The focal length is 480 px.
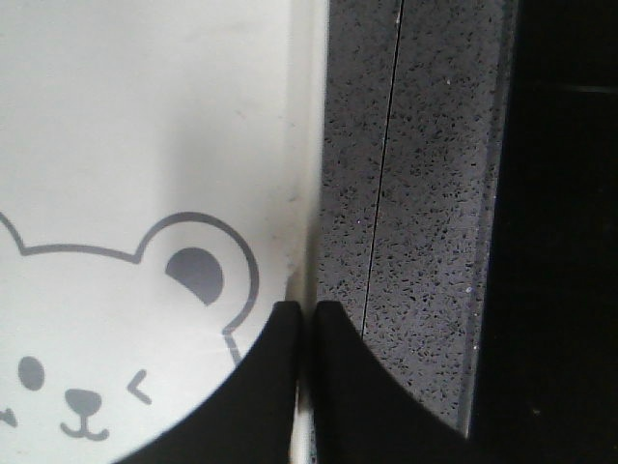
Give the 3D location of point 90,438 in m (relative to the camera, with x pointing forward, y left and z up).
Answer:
(0.145, 0.065, -0.067)

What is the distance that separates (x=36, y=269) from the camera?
146mm

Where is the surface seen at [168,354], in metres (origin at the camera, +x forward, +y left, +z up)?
(0.142, 0.041, -0.041)

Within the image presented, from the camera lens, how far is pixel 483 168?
0.850 ft

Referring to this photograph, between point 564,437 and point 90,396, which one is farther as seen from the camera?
point 564,437

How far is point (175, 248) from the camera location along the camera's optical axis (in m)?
0.140

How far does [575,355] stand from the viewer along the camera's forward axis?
240mm

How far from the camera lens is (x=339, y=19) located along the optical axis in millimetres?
279

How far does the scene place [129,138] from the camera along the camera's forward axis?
0.140 meters

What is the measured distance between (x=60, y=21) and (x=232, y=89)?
2.02 inches

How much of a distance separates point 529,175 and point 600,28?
8.3 cm

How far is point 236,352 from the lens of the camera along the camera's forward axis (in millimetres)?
142

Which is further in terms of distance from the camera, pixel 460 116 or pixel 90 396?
pixel 460 116

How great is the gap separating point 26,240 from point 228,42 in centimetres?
8.5

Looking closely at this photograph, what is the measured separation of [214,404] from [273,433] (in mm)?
12

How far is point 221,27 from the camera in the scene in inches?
5.21

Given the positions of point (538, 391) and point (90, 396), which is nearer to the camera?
point (90, 396)

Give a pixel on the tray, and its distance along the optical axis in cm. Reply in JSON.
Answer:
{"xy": [146, 116], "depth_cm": 13.9}
